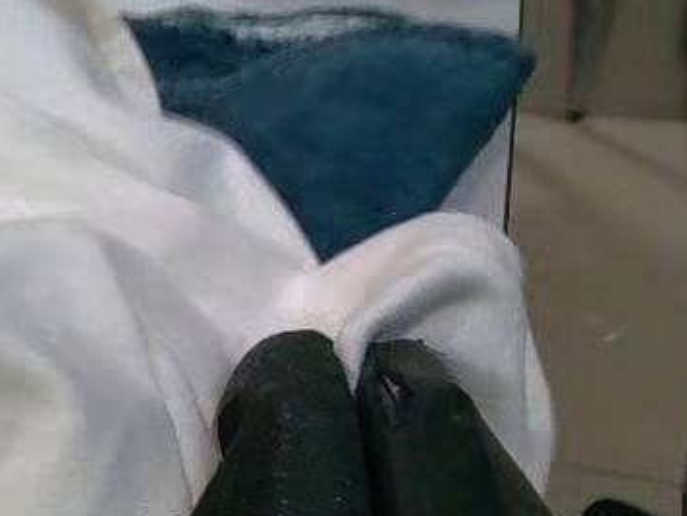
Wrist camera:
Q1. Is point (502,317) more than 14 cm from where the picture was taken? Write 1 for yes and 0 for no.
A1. 0

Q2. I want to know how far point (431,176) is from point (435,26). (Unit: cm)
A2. Around 5.3 cm, point to point.

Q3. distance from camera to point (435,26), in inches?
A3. Its depth is about 9.9 in.

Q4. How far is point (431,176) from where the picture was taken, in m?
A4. It's roughly 0.231 m from the lens.

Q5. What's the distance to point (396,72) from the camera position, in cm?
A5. Around 24.5 cm.

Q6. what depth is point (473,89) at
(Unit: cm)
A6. The depth is 24.5 cm.

